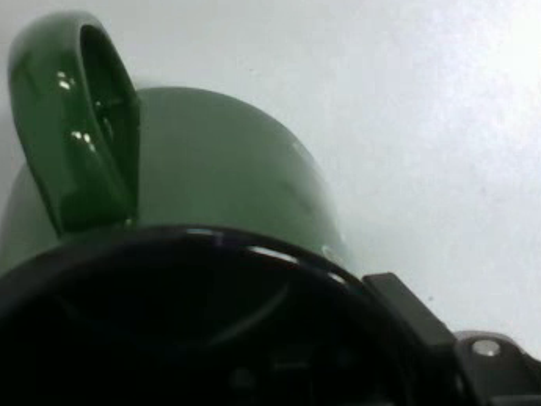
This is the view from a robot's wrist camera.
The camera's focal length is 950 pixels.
What distance is the surface at 225,41 from the camera at (millimetres)? Just the number.
Answer:
231
How far is the thick looped handle at 83,123 from where the picture was taken (millimetres)? Just the number.
Answer:
140
Compared to the surface at 510,372, how much farther from the lens is the surface at 278,3 (millimetres)? Just the number.
Answer:
85
Judging from the image, how far is the thick looped handle at 83,123 from the surface at 533,264 (millimetres)? Just the number.
Answer:
150
